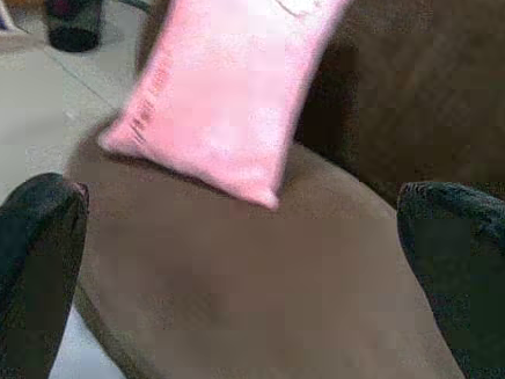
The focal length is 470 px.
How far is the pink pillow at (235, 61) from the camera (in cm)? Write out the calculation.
Physical size ≈ 23.6 cm
Edges: (160, 33), (307, 89)
Apparent size = √((307 − 160)² + (89 − 33)²) = 157 px
Distance from the camera = focal length × physical size ÷ apparent size = 470 × 23.6 ÷ 157 = 70.6 cm
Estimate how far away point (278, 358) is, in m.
0.51
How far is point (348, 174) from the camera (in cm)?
82.6
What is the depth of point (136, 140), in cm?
67.6
